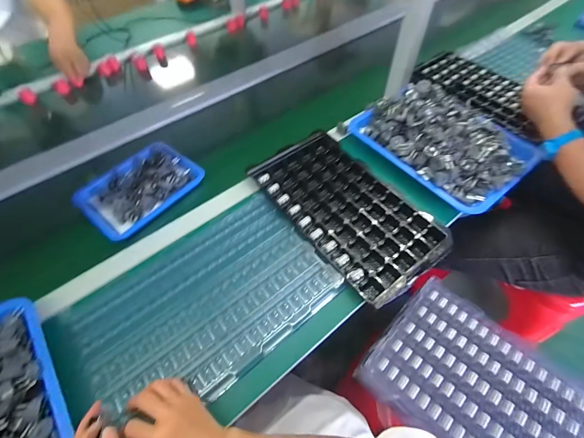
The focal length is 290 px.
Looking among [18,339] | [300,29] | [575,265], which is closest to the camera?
[18,339]

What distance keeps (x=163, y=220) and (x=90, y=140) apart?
1.258 ft

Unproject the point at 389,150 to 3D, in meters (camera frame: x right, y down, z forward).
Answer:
(0.207, -0.146, 0.615)

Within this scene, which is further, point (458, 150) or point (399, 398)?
point (458, 150)

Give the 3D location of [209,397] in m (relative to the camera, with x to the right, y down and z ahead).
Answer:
(-0.111, 0.241, 0.391)

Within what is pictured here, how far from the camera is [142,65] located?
0.907 m

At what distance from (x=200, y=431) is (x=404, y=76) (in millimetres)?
775

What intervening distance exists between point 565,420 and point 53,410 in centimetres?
74.1

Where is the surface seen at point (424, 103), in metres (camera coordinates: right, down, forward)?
(0.270, -0.235, 0.593)

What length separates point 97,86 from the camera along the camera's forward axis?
91.8cm

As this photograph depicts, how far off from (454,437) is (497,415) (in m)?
0.083

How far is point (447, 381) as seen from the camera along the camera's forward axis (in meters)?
0.496

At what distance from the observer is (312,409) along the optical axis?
0.525m

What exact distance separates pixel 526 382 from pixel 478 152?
41.3 cm

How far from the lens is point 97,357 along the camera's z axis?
415mm

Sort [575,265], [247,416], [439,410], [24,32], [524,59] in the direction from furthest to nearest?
[24,32]
[524,59]
[575,265]
[247,416]
[439,410]

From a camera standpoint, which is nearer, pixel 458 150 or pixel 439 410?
pixel 439 410

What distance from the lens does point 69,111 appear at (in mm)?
1072

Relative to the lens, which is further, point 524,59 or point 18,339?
point 524,59

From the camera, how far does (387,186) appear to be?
1.859ft

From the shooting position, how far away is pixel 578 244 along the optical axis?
595 millimetres

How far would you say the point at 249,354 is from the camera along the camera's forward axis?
1.344 ft

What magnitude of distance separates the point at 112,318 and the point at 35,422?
140 mm
